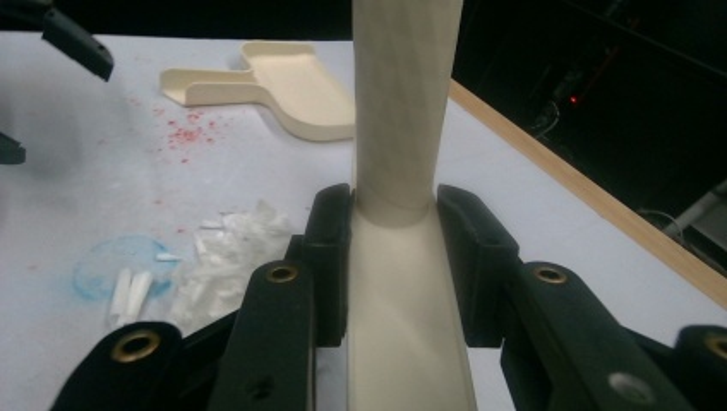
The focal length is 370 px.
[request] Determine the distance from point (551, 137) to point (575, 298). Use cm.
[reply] Roughly 186.1 cm.
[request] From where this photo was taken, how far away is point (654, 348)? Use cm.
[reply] Roughly 6.3 cm.
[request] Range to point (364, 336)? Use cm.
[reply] Roughly 7.8 cm.
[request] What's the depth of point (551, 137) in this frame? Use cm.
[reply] Roughly 170.0 cm.
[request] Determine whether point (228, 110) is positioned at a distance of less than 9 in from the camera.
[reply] No.
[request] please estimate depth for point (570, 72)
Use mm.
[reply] Roughly 1567 mm.
